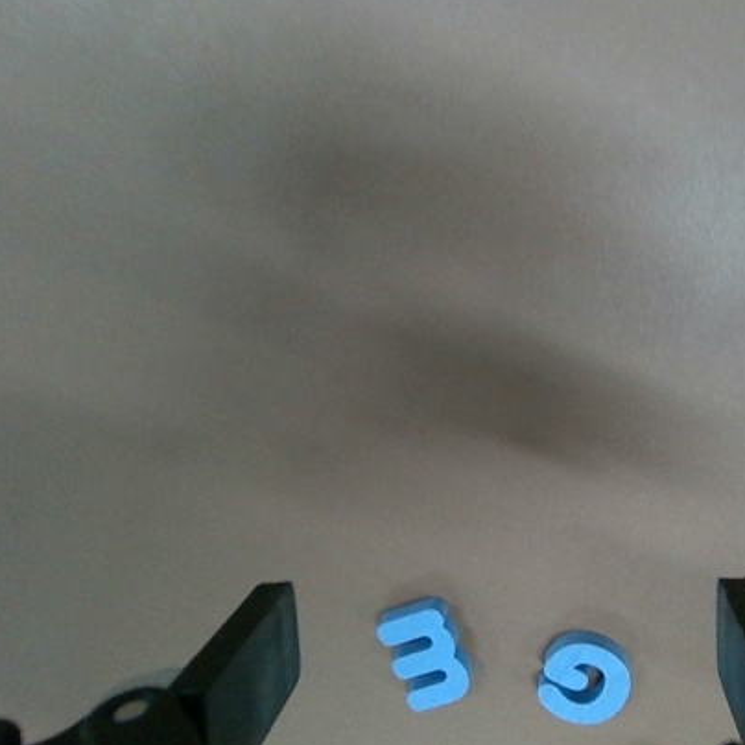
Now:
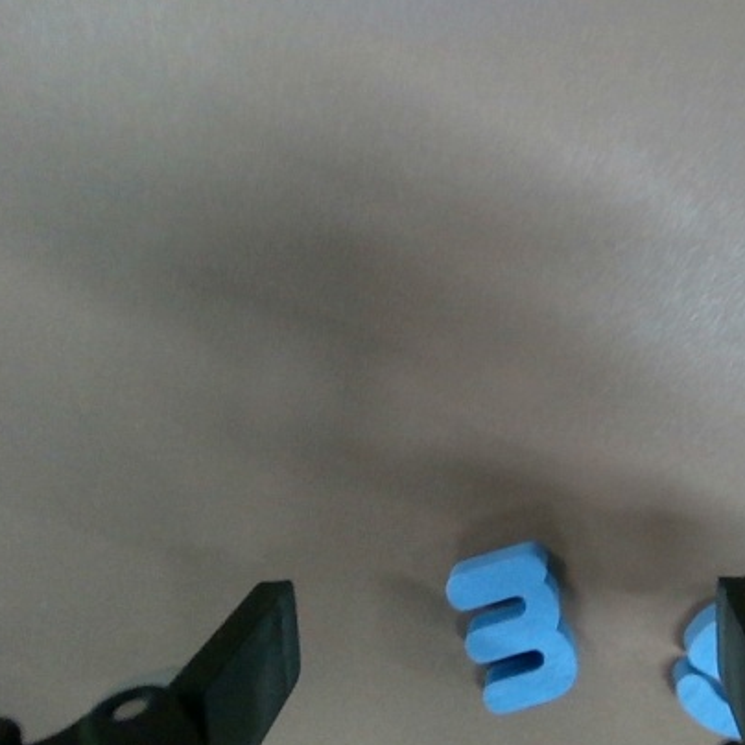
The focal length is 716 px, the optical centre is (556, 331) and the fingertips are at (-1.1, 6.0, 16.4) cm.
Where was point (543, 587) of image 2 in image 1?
[442, 630]
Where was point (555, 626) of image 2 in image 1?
[453, 654]
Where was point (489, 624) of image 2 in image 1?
[408, 654]
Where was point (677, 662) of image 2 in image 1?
[540, 674]
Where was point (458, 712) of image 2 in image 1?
[389, 712]
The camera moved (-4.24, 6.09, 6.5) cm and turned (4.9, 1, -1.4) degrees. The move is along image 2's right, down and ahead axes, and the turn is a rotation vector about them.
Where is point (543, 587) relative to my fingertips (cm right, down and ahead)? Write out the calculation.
Match in image 1: (442, 630)
Lens distortion: small
Corrected for the turn = (442, 630) rotated by (-4.9, -1, 1.4) degrees = (416, 703)
Shift in x = 416 - 543 = -127 px
Pixels from centre = 416 - 556 = -140 px
Depth = (focal length * move right - pixels from centre * move ahead) / shift = (716 * (-4.24) - (-140) * 6.5) / (-127) = (-3035.84 - (-910)) / (-127) = -2125.84 / (-127) = 16.7 cm
Right of the camera = (x - centre x) * depth / focal length = (543 - 556) * 16.7 / 716 = -0.3 cm
Down from the camera = (y - centre y) * depth / focal length = (587 - 331) * 16.7 / 716 = 6.0 cm
Offset = (right, down, depth) - fingertips = (-0.3, 6.0, 16.7) - (-1.1, 6.0, 16.4) = (0.8, 0.0, 0.3) cm
Between the fingers? yes
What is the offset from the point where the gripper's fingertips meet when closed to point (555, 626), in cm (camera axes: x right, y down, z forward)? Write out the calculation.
Match in image 1: (453, 654)
Lens distortion: small
Corrected for the turn = (453, 654) rotated by (-4.9, -1, 1.4) degrees = (426, 729)
Shift in x = 426 - 555 = -129 px
Pixels from centre = 426 - 556 = -130 px
Depth = (focal length * move right - pixels from centre * move ahead) / shift = (716 * (-4.24) - (-130) * 6.5) / (-129) = (-3035.84 - (-845)) / (-129) = -2190.84 / (-129) = 17.0 cm
Right of the camera = (x - centre x) * depth / focal length = (555 - 556) * 17.0 / 716 = 0.0 cm
Down from the camera = (y - centre y) * depth / focal length = (626 - 331) * 17.0 / 716 = 7.0 cm
Offset = (right, down, depth) - fingertips = (0.0, 7.0, 17.0) - (-1.1, 6.0, 16.4) = (1.1, 1.0, 0.6) cm
Between the fingers? maybe
